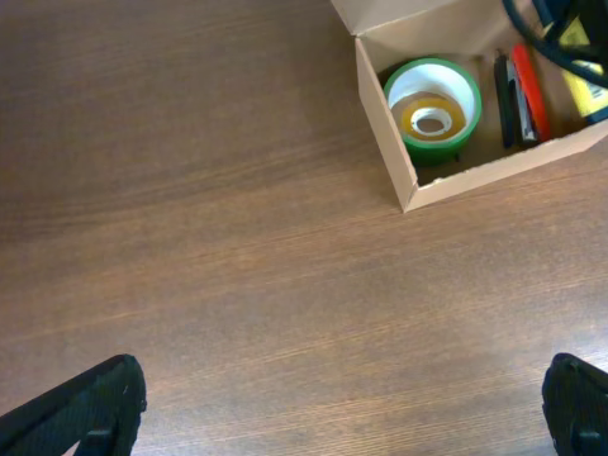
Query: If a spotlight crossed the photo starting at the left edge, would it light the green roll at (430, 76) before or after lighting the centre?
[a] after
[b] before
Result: [a] after
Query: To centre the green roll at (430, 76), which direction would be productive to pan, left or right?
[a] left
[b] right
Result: [b] right
